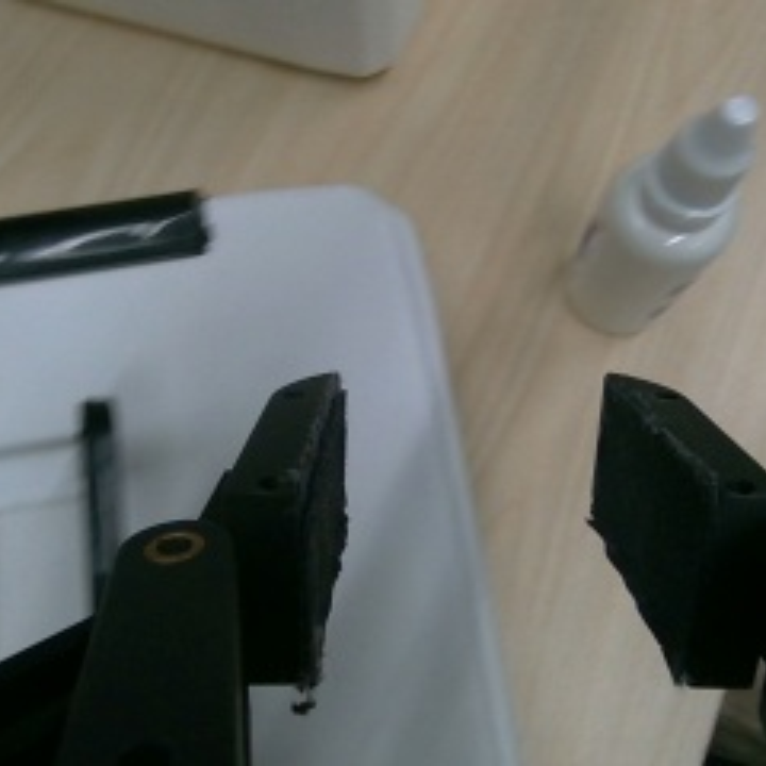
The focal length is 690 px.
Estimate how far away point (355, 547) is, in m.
0.165
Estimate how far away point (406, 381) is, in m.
0.175
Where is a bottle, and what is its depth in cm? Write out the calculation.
Location: (665, 234)
Edges: (630, 172), (714, 256)
Size in pixels = √((714 − 630)² + (256 − 172)²) = 119 px
Actual size ≈ 2.7 cm
Depth = focal length × actual size ÷ size in pixels = 690 × 2.7 ÷ 119 = 15.7 cm
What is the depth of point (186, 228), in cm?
18.2
